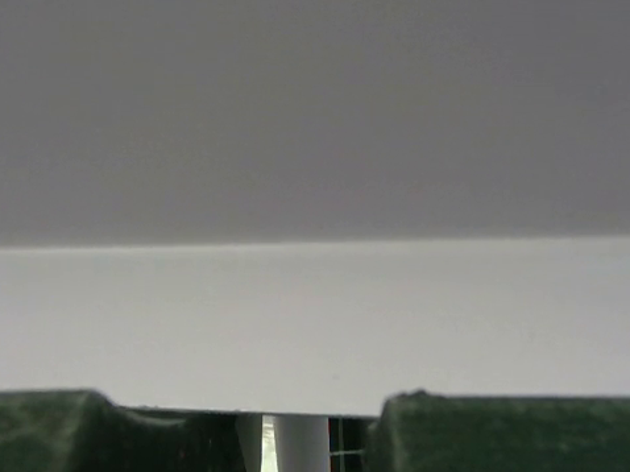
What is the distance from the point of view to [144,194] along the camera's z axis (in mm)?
75

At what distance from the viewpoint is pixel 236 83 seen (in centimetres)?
7.2

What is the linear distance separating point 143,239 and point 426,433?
5.7cm

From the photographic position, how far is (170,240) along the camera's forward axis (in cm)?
7.6

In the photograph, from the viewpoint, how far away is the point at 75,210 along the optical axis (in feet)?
0.249

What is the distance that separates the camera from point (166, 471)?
0.147 feet

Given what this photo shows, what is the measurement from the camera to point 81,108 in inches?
2.93

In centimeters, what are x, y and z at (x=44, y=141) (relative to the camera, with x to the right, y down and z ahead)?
(-3.9, -1.4, 7.5)

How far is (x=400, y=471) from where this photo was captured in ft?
0.094

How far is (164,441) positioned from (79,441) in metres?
0.011

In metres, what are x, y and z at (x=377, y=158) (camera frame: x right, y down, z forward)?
(0.009, -0.011, 0.072)

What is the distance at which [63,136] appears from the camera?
75 millimetres

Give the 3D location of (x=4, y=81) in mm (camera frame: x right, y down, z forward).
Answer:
(-45, -22, 75)

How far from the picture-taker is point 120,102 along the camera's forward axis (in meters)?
0.074
